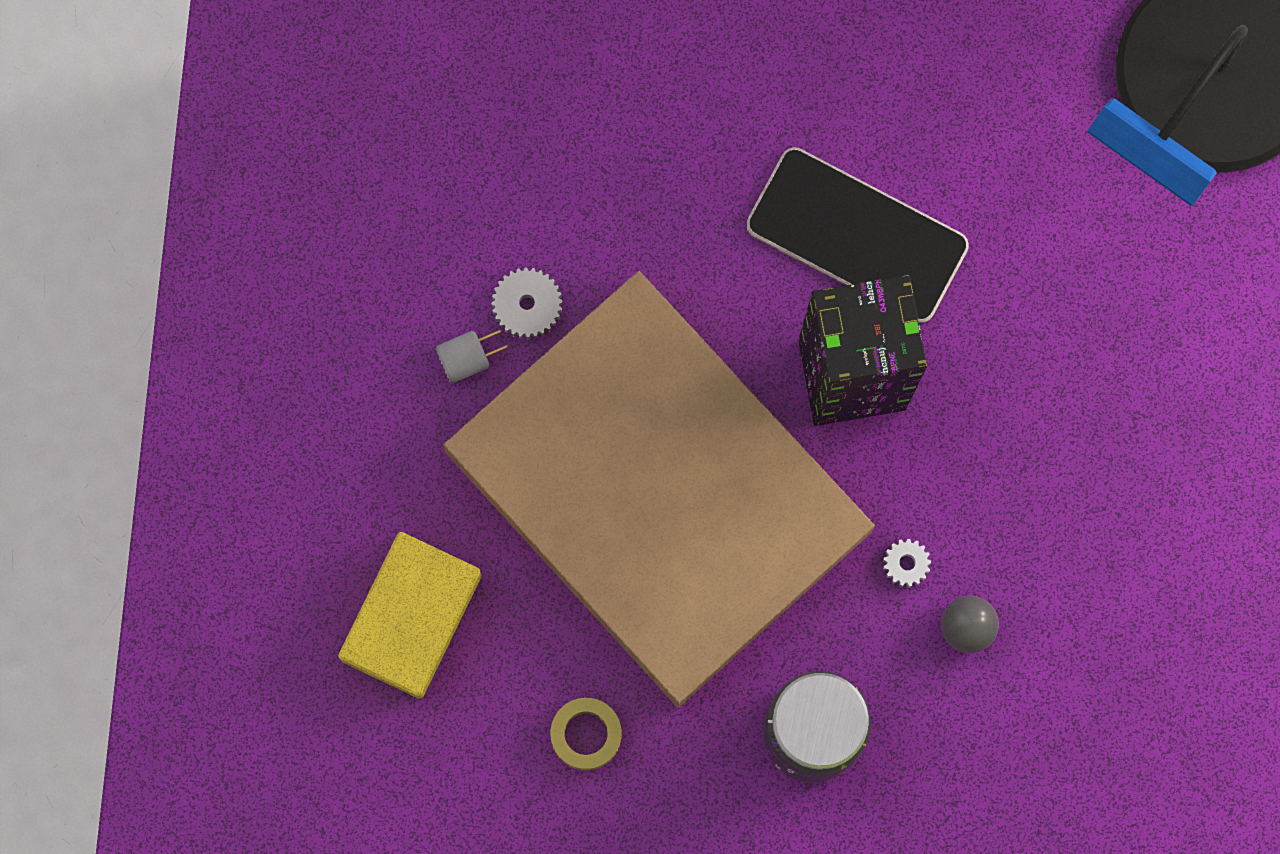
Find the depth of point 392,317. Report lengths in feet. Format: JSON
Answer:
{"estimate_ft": 9.5}
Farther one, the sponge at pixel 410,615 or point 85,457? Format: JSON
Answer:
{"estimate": "point 85,457"}
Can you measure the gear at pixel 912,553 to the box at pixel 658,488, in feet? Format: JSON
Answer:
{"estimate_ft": 0.6}
